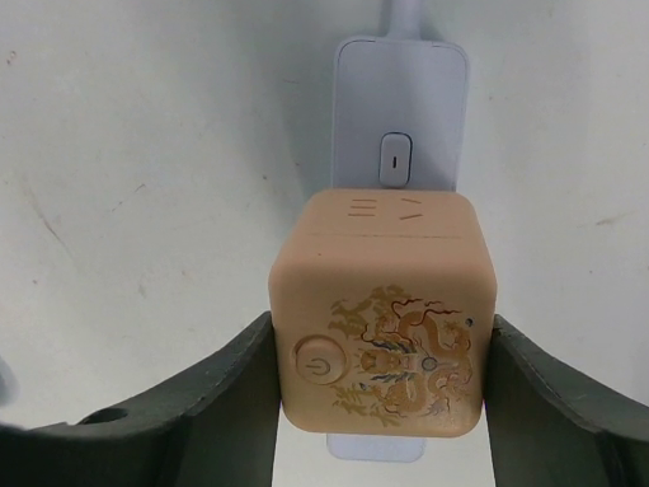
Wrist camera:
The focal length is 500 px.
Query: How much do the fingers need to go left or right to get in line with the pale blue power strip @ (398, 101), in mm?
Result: 4 to the right
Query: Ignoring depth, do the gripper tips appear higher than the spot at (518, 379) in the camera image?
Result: yes
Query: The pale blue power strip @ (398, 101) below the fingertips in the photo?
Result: no
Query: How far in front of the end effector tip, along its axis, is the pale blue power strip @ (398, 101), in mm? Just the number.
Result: 79
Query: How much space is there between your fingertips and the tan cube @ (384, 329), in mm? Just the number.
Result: 29
